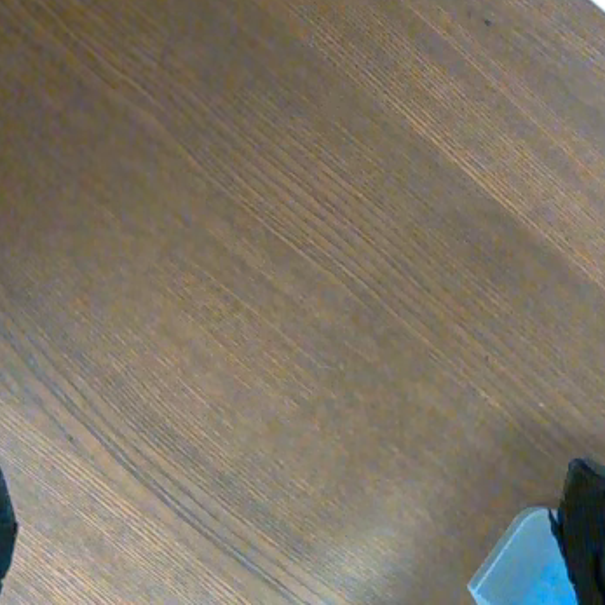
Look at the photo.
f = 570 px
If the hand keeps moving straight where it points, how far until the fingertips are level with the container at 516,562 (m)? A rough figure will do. 0.16 metres.
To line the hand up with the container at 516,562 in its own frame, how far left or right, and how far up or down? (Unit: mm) Right: 133 millimetres and down: 217 millimetres.
